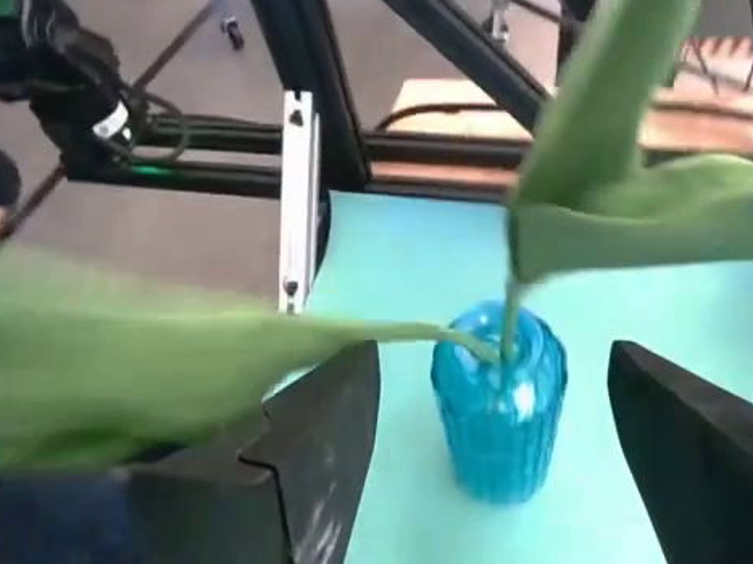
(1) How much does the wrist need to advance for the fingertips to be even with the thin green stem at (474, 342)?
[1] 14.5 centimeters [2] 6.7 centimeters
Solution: 2
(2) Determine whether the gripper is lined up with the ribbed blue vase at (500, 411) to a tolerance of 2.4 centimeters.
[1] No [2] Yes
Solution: 1
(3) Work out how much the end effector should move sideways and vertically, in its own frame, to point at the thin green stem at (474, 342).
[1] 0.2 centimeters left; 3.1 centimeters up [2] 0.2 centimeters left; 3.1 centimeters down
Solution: 2
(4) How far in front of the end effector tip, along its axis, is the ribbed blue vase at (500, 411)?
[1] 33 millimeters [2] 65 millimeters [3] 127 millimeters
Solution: 2
